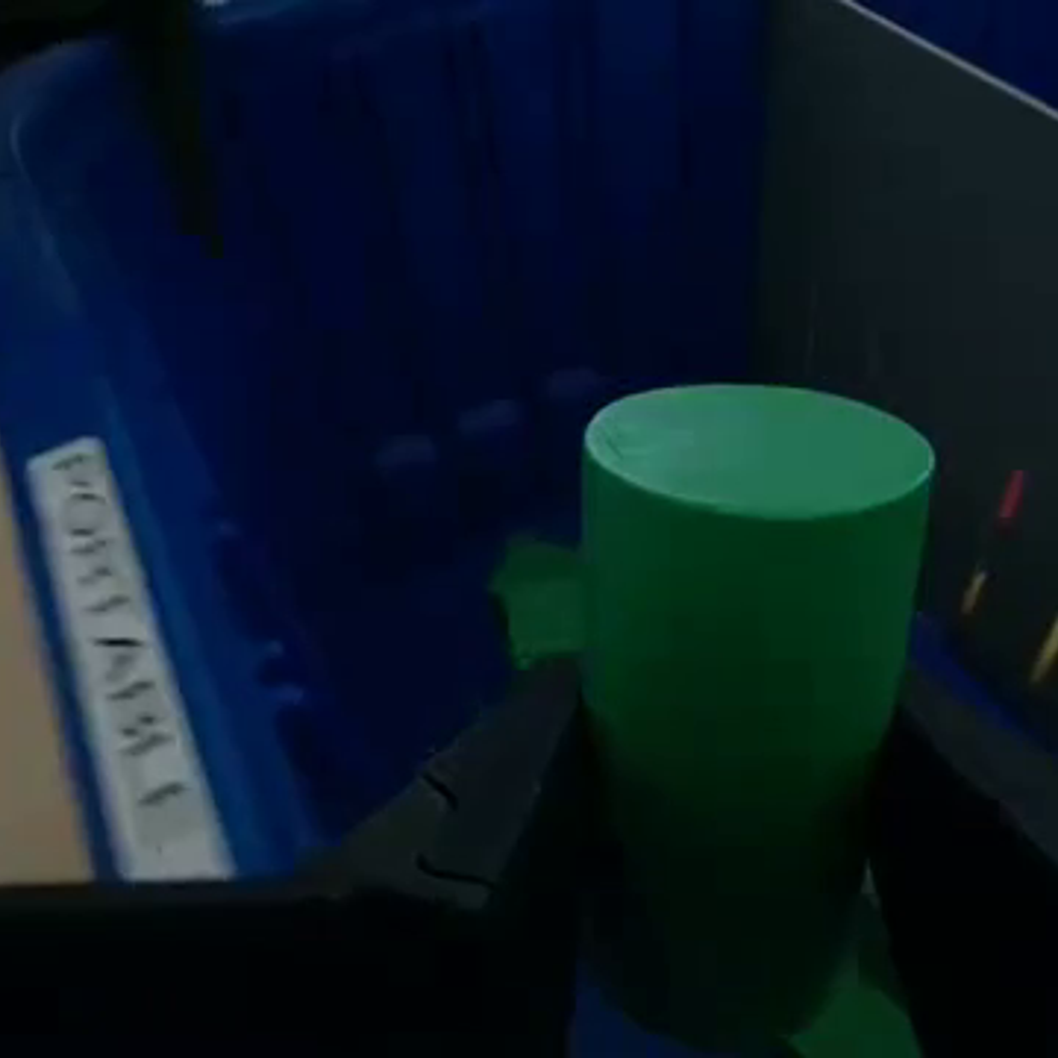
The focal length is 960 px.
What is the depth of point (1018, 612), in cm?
27.2
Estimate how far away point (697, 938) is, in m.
0.089
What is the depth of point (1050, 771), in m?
0.076
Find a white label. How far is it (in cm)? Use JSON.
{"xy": [124, 662], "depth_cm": 10.8}
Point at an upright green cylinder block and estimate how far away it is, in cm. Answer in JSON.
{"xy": [747, 633], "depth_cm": 7.6}
